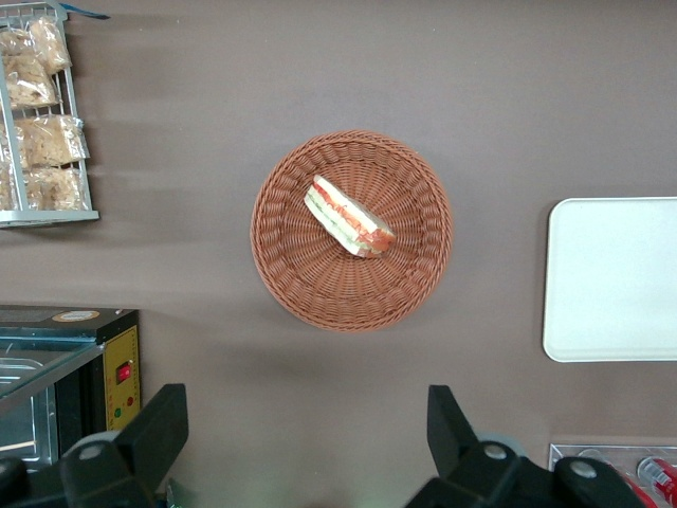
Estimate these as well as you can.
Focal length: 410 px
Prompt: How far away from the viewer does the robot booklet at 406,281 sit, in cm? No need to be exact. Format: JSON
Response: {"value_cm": null}

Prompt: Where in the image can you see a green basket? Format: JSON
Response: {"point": null}

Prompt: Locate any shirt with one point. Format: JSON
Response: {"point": null}

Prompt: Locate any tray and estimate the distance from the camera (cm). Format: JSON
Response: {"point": [614, 277], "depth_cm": 66}

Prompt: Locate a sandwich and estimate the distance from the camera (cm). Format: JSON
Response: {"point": [349, 216], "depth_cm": 54}

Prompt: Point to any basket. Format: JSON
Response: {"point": [349, 307]}

